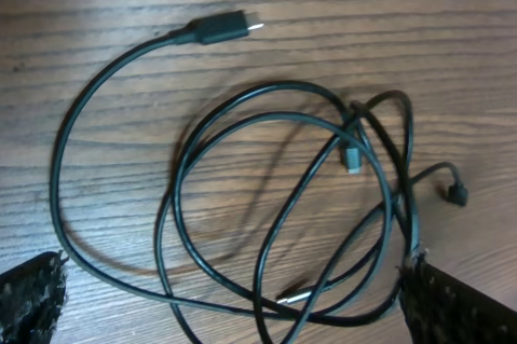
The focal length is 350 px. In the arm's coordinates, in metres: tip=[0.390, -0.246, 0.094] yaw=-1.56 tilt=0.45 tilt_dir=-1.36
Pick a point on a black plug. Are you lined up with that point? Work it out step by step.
Black plug: at (458, 193)
Going straight down, the gripper lands at: (151, 151)
Offset right in the picture ≈ 0.241 m
Offset up in the picture ≈ -0.068 m
Picture right, in the arm's axes = (cos(yaw), sin(yaw)) = (cos(-1.56), sin(-1.56)) = (0.011, -1.000)
Picture up, in the arm's axes = (-sin(yaw), cos(yaw)) = (1.000, 0.011)
Move = offset right × picture right + offset up × picture up = 0.241 × (0.011, -1.000) + (-0.068) × (1.000, 0.011) = (-0.065, -0.242) m
Goal = tip + move = (0.390, -0.246) + (-0.065, -0.242) = (0.325, -0.488) m
Distance to move = √((-0.065)² + (-0.242)²) = 0.251 m
Lined up (within 0.02 m)? 0.251 ≥ 0.02, so no
